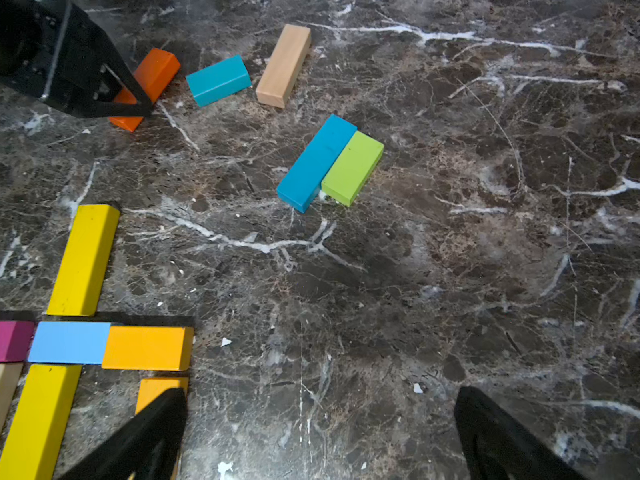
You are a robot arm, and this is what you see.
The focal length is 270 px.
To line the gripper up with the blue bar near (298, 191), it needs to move 1.8 cm left.
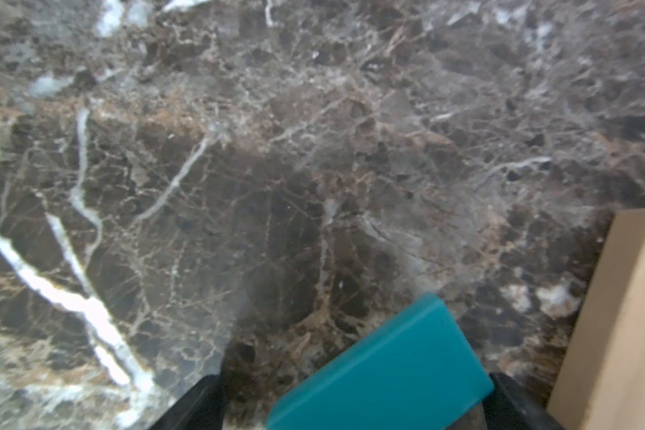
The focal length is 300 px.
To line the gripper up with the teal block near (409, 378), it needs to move 1.6 cm right.
